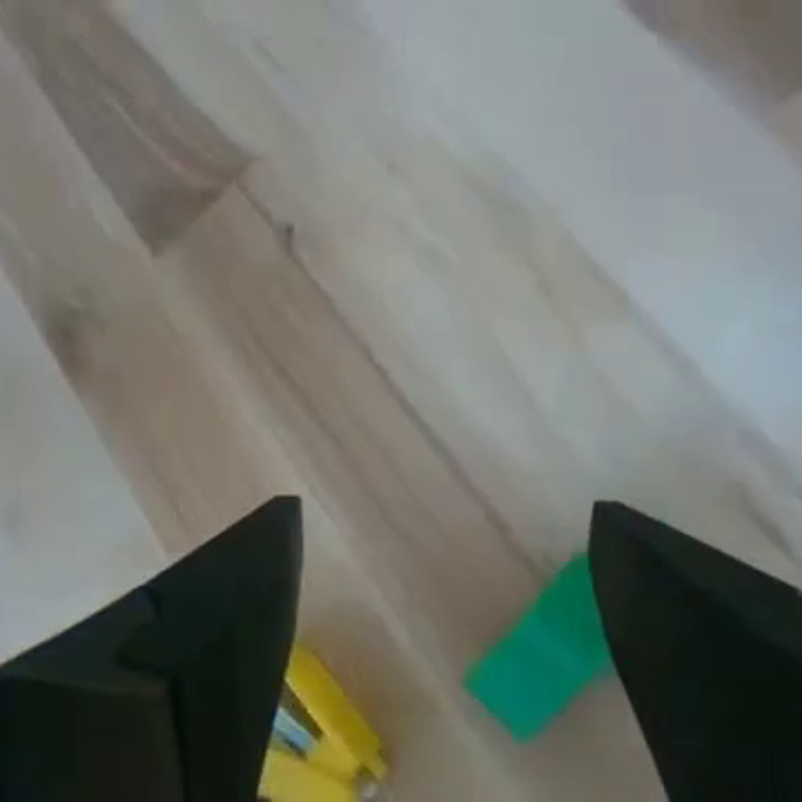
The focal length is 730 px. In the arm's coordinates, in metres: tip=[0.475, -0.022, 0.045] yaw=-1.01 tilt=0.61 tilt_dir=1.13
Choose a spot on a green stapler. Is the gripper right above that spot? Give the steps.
Green stapler: pixel (542, 653)
Going straight down, the gripper lands at: (521, 521)
Error right in the picture ≈ 0.007 m
Error up in the picture ≈ -0.025 m
Picture right, in the arm's axes = (cos(yaw), sin(yaw)) = (cos(-1.01), sin(-1.01)) = (0.532, -0.847)
Picture up, in the arm's axes = (-sin(yaw), cos(yaw)) = (0.847, 0.532)
Move = error right × picture right + error up × picture up = 0.007 × (0.532, -0.847) + (-0.025) × (0.847, 0.532) = (-0.017, -0.019) m
New position = tip + move = (0.475, -0.022) + (-0.017, -0.019) = (0.458, -0.041) m
Length of the move = √((-0.017)² + (-0.019)²) = 0.025 m
Lined up (within 0.02 m)? 0.025 ≥ 0.02, so no
